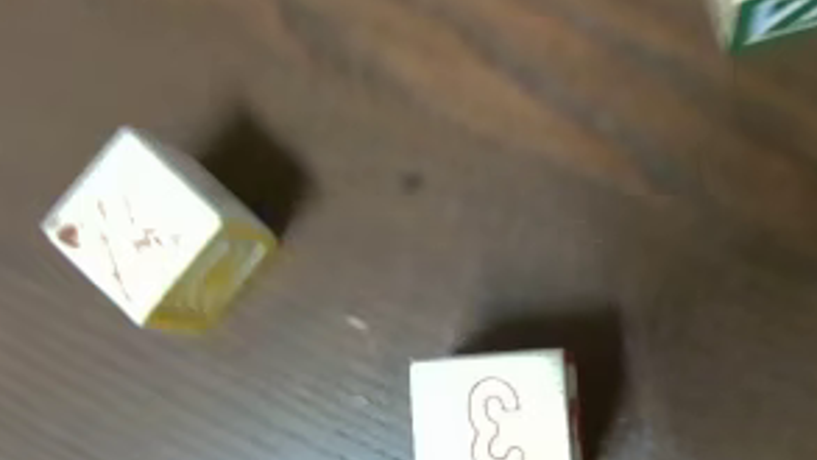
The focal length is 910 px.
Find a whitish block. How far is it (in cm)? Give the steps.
Location: (497, 447)
Endpoints: (413, 433), (574, 425)
Span in the image = √((574 - 413)² + (433 - 425)²) = 161 px
True span ≈ 3.1 cm
Depth = focal length · true span / span in the image = 910 · 3.1 / 161 = 17.5 cm
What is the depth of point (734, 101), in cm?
19.9
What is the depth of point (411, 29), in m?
0.211
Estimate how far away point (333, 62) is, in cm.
21.4
